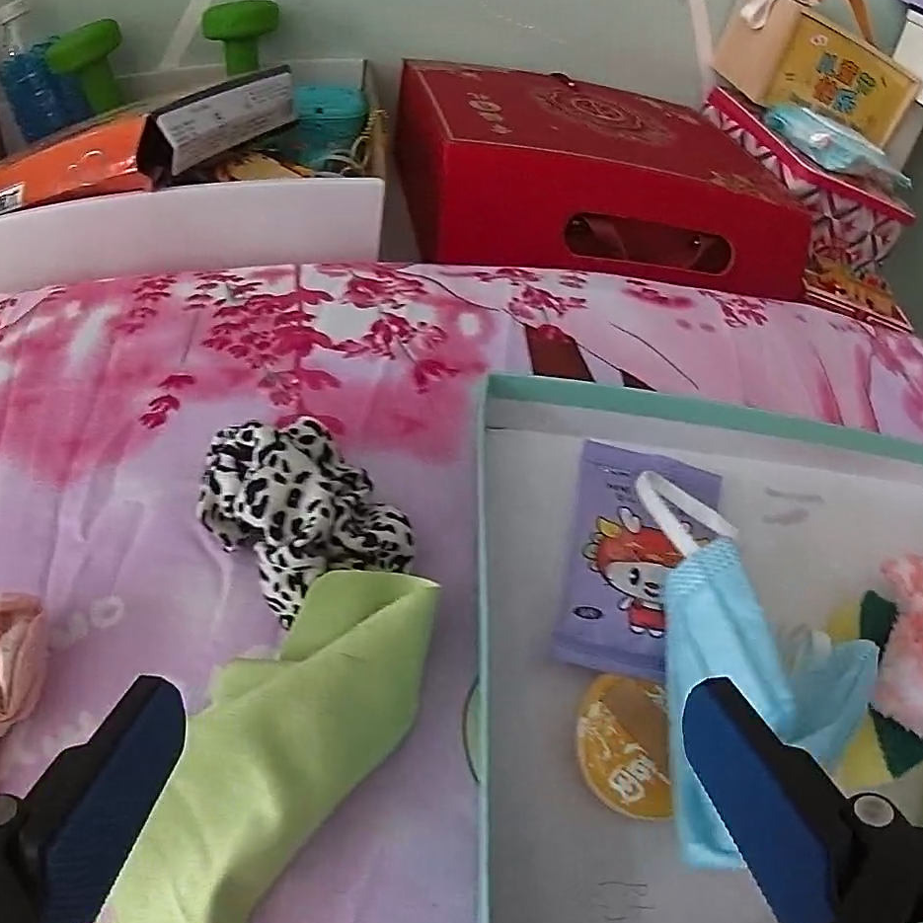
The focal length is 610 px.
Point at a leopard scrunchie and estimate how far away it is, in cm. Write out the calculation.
Position in the image: (295, 504)
Edges: (230, 425), (344, 570)
Size in the image = sqrt((344 - 230)**2 + (570 - 425)**2) = 184 px
Physical size ~ 6.2 cm
Depth = focal length * physical size / size in the image = 610 * 6.2 / 184 = 20.6 cm
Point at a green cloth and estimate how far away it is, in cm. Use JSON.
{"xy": [275, 751], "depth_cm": 15.0}
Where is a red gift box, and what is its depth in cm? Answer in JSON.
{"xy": [591, 179], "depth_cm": 36.9}
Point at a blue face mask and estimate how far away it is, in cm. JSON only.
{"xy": [715, 623], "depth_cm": 16.2}
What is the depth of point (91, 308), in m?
0.278
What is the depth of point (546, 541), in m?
0.227
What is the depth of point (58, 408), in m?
0.237
